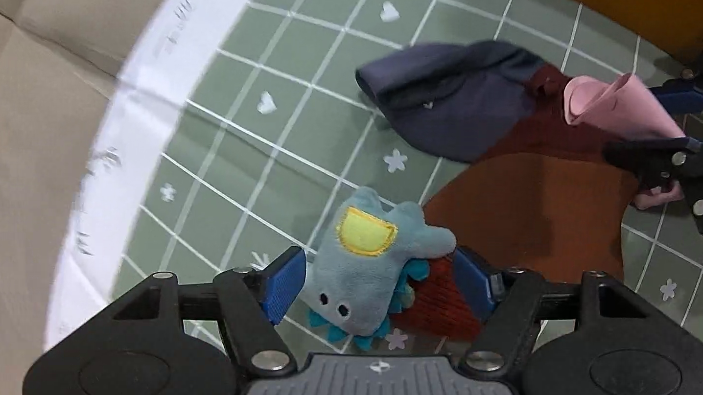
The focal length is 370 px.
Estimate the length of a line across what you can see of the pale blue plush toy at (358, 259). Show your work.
Real span ≈ 5.4 cm
Edges: (325, 233), (410, 301)
Span in pixels = √((410 - 325)² + (301 - 233)²) = 109 px
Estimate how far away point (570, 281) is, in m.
0.172
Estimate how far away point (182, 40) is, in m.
0.270
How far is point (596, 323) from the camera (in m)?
0.061
